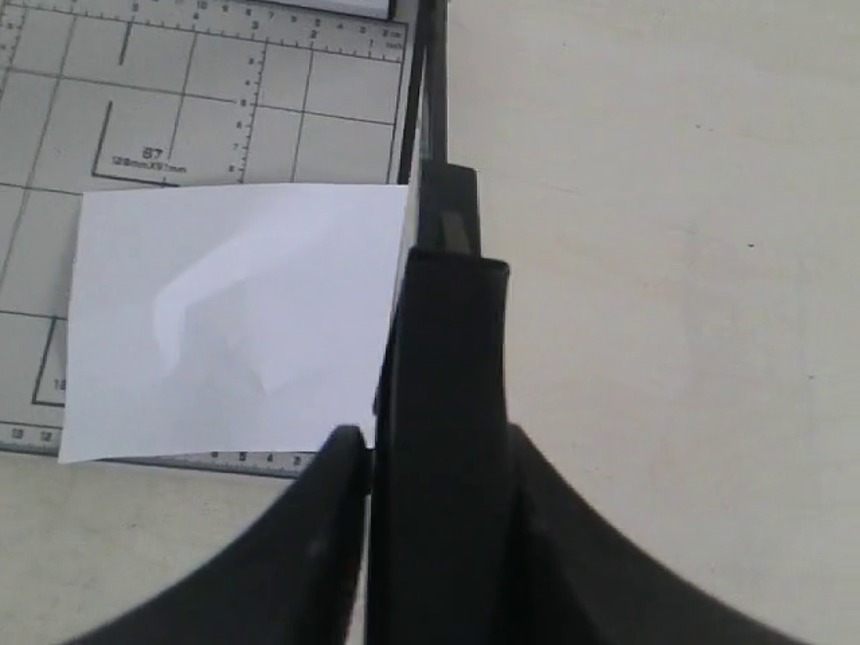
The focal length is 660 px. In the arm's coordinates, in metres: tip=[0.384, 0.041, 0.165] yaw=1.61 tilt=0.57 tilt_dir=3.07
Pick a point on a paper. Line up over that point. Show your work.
Paper: at (231, 305)
Where the gripper would land: (424, 469)
Offset right in the image: about -0.064 m
Offset up in the image: about 0.055 m
Image right, in the arm's axes = (cos(yaw), sin(yaw)) = (cos(1.61), sin(1.61)) = (-0.039, 0.999)
Image up, in the arm's axes = (-sin(yaw), cos(yaw)) = (-0.999, -0.039)
Move = offset right * image right + offset up * image up = -0.064 * (-0.039, 0.999) + 0.055 * (-0.999, -0.039) = (-0.052, -0.066) m
New position = tip + move = (0.384, 0.041) + (-0.052, -0.066) = (0.332, -0.025) m
Distance to move = sqrt((-0.052)^2 + (-0.066)^2) = 0.084 m
Already lined up (within 0.02 m)? 0.084 >= 0.02, so no
